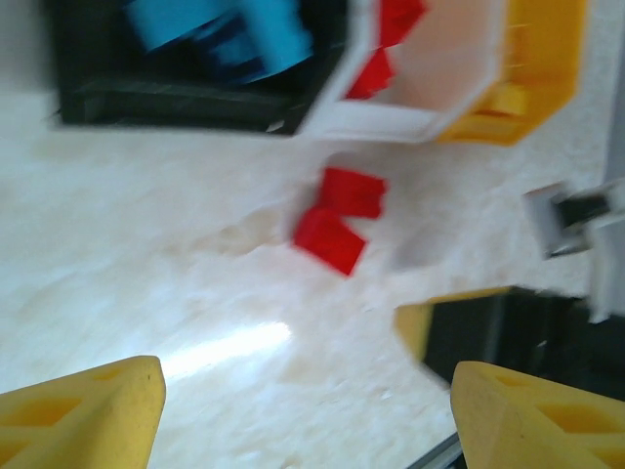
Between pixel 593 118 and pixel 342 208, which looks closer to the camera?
pixel 342 208

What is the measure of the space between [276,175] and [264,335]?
112 mm

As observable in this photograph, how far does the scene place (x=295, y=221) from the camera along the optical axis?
0.270m

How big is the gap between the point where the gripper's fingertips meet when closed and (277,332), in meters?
0.188

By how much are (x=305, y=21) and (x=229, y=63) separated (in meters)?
0.043

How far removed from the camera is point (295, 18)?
0.580 feet

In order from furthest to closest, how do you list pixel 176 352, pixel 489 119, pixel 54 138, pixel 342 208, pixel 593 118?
pixel 593 118, pixel 489 119, pixel 342 208, pixel 176 352, pixel 54 138

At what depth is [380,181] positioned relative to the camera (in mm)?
281

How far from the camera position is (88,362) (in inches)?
8.19

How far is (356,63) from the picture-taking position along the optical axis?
185 millimetres

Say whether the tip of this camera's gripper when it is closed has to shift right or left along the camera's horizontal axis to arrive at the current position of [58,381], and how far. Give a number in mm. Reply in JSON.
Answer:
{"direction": "left", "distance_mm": 50}

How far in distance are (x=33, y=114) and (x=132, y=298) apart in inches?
4.07

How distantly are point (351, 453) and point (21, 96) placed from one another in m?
0.356

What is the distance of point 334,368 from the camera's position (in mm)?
316

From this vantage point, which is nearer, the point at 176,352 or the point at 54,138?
the point at 54,138

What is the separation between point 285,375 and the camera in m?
0.288

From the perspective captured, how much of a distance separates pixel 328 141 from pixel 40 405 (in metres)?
0.236

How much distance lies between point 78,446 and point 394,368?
33.5cm

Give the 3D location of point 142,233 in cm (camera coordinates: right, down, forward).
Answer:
(-9.1, -0.3, 21.3)

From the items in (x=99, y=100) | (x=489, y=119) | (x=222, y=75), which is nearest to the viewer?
(x=99, y=100)

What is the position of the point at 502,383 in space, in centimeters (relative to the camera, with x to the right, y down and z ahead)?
(4.0, 3.0, 7.8)

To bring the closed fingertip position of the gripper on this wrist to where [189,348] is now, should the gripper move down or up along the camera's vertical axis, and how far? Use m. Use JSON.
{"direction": "down", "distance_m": 0.035}

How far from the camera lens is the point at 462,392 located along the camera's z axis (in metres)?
0.089

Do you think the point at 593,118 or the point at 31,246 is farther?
the point at 593,118

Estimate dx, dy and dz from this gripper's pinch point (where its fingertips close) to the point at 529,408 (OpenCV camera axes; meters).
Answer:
(0.039, -0.004, -0.027)

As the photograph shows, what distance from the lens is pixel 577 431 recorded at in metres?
0.071

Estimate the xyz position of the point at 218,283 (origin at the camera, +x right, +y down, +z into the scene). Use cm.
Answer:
(-5.6, 2.9, 24.4)
